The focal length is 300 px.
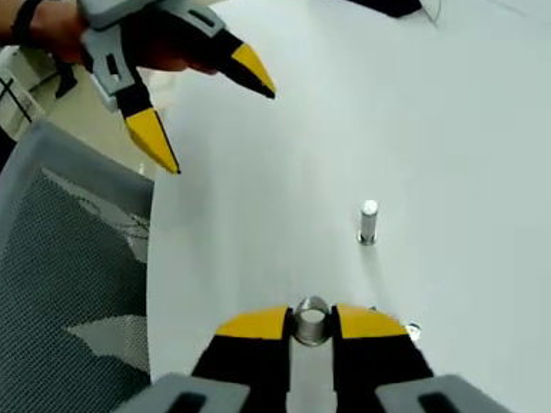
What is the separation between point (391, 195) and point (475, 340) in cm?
15.2

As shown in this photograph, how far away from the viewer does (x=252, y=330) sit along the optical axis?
9.1cm

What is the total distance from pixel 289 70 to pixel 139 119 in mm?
256

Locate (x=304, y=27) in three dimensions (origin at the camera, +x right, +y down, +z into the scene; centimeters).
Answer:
(4.0, -28.6, 42.1)

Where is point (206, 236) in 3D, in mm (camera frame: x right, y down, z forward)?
(-67, 30, 286)

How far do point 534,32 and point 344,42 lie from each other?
0.363 meters

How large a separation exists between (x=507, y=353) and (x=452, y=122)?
24.2 cm

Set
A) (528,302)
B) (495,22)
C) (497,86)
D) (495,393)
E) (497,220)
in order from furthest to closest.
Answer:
1. (495,22)
2. (497,86)
3. (497,220)
4. (528,302)
5. (495,393)

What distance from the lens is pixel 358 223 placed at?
0.255 meters

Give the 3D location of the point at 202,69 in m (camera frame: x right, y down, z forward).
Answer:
(-0.066, -0.116, 0.235)

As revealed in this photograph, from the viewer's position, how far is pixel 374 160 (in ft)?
0.917

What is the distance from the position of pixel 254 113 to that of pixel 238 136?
0.121 feet

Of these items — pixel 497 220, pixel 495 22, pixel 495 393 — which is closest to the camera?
pixel 495 393

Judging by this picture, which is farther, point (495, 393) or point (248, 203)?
point (248, 203)

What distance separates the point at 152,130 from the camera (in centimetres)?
18.0

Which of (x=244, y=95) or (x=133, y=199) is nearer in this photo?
(x=133, y=199)

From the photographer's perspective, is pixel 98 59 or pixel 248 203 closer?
pixel 98 59

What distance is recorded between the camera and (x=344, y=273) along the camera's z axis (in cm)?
23.9

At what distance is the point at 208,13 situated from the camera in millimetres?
202

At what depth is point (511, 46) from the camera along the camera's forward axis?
0.305 meters

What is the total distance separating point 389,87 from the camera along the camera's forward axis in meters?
0.318

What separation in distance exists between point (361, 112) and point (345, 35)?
17.0 centimetres

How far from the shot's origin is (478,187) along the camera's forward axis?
0.778 feet
